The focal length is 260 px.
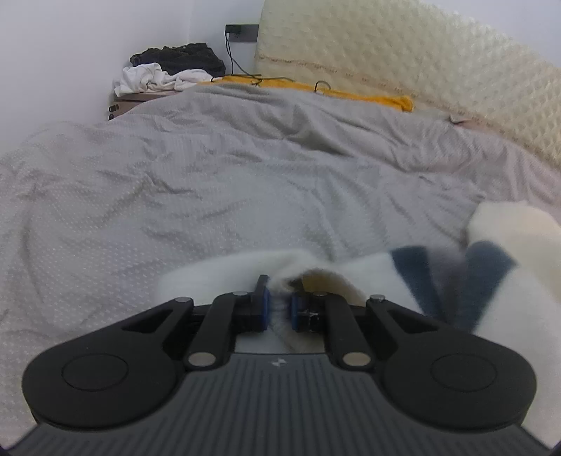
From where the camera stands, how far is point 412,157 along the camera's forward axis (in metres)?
0.425

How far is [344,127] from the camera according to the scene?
418 millimetres

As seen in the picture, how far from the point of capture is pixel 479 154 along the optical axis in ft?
1.317

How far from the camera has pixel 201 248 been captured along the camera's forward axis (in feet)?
0.623

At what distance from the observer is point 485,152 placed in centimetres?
39.5

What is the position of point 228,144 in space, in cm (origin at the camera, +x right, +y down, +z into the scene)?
(-7.2, -10.4, 33.9)

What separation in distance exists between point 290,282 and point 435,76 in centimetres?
81.7

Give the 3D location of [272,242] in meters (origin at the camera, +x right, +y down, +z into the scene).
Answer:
(-0.007, 0.016, 0.203)

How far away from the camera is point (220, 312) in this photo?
0.281ft

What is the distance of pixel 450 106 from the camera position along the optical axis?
62.4 cm

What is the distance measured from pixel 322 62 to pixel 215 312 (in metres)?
0.858

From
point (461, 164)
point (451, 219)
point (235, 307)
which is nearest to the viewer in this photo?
point (235, 307)

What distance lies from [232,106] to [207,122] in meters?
0.077

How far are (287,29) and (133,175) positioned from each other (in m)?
0.781

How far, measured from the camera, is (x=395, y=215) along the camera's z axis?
0.259 m

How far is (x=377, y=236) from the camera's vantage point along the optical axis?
0.745 feet

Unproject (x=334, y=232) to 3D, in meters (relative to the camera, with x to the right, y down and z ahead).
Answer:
(0.046, 0.009, 0.224)

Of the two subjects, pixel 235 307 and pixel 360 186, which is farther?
pixel 360 186

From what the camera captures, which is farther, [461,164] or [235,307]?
[461,164]

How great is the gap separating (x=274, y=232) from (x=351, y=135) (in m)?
0.283

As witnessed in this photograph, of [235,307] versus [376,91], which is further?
[376,91]

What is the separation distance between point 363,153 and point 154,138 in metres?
0.313

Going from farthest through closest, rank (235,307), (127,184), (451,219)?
(451,219) → (127,184) → (235,307)
